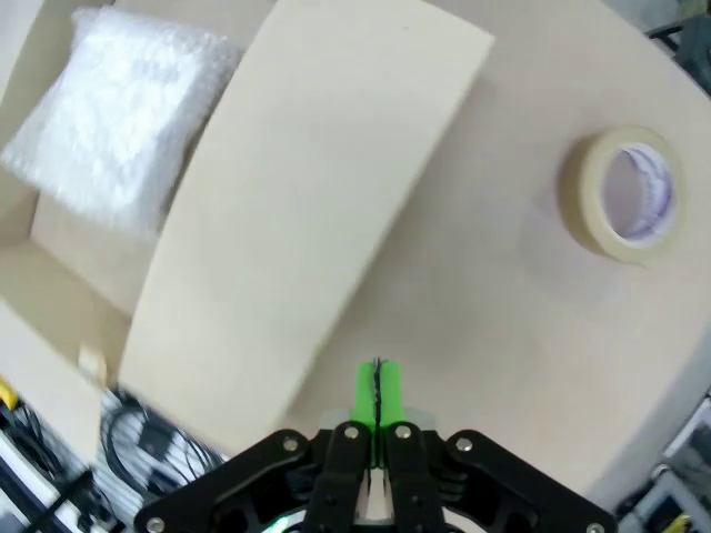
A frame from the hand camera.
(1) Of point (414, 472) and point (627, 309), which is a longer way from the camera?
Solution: point (627, 309)
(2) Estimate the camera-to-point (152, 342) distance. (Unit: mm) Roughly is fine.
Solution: about 257 mm
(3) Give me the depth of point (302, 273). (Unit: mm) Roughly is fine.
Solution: about 231 mm
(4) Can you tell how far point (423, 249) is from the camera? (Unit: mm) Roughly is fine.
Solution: about 324 mm
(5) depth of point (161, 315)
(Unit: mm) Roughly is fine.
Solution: about 251 mm
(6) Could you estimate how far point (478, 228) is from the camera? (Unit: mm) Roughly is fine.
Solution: about 316 mm
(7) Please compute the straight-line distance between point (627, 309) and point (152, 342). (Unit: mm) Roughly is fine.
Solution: about 408 mm
